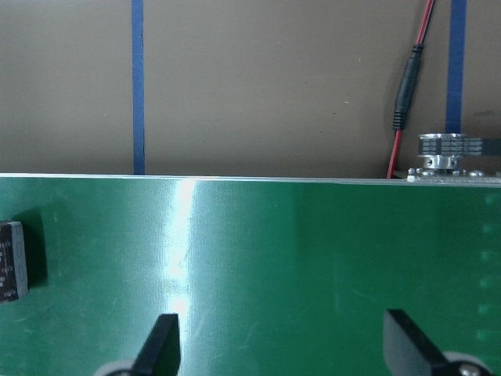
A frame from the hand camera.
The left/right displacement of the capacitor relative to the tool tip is 17.6 centimeters left.
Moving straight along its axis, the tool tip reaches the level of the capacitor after 8.8 centimeters.
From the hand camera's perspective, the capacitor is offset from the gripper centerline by 0.3 centimeters up.
